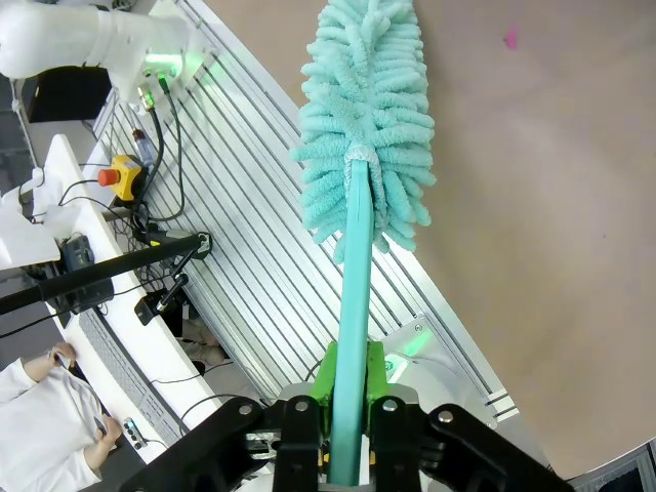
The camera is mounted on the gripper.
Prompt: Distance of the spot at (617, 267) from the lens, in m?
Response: 0.277 m

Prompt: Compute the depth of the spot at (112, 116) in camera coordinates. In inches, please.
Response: 27.9 in

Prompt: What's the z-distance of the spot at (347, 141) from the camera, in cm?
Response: 15.6 cm

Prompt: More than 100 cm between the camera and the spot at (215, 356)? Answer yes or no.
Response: no

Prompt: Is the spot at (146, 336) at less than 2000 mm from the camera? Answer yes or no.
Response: yes

